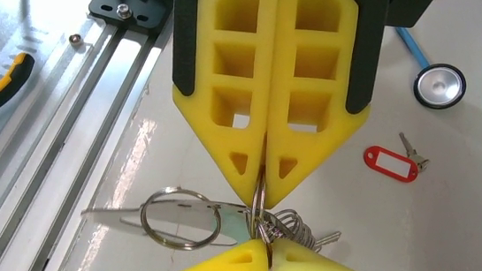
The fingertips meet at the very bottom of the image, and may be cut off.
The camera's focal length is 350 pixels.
Say whether the arm needs to shift left or right to align with the round metal disc. right
Would a move to the left bring the gripper in line with the red-tagged key? no
Measured only along the gripper's pointing direction, how far away from the fingertips is the round metal disc, in m? 0.253 meters
How far forward, along the gripper's axis, is the red-tagged key from the tips of the jaws, in m? 0.192 meters
